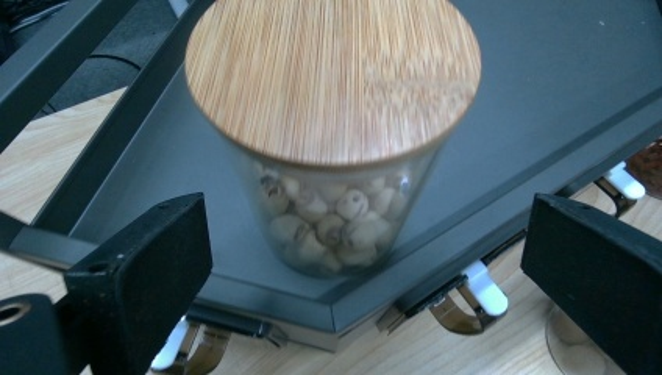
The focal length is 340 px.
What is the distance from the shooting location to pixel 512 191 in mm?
139

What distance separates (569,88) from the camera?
0.194 meters

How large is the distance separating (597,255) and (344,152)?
0.054 meters

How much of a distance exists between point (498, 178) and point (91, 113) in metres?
0.384

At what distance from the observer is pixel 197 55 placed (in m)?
0.080

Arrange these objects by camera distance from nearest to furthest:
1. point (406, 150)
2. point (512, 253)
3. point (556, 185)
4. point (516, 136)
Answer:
1. point (406, 150)
2. point (556, 185)
3. point (516, 136)
4. point (512, 253)

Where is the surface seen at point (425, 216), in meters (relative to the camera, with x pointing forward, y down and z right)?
(0.155, 0.013, 0.043)

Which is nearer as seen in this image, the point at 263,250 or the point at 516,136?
the point at 263,250

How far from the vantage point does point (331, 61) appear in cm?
7.9

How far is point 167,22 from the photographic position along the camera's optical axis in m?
1.492

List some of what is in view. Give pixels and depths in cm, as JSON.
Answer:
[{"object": "jar", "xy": [333, 141], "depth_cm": 6.8}, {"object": "dark tray floor", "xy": [564, 86], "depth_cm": 19.4}]

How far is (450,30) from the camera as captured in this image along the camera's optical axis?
0.281 feet

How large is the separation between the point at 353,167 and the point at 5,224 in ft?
0.446

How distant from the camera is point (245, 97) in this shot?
74mm

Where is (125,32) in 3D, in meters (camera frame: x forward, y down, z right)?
(1.469, -0.681, -0.899)

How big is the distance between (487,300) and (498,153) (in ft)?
0.237

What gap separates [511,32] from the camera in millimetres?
218

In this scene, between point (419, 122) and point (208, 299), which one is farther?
point (208, 299)
